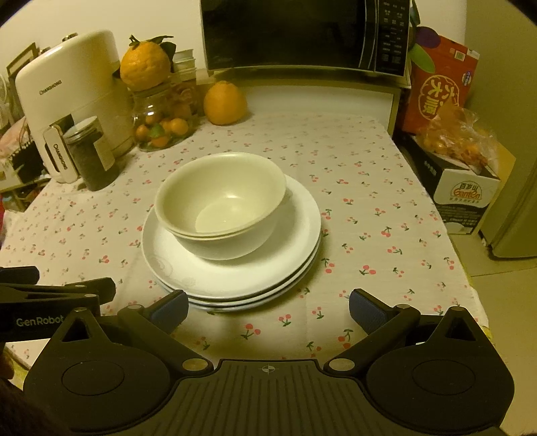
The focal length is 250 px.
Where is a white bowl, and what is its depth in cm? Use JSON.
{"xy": [217, 196], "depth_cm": 25.6}
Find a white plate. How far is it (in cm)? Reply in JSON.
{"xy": [243, 277], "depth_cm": 21.4}
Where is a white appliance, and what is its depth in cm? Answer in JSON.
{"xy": [81, 71], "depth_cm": 28.2}
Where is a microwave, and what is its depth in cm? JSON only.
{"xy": [364, 35], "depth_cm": 36.9}
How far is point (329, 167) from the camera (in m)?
0.37
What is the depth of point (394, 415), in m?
0.04
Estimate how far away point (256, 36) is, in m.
0.40
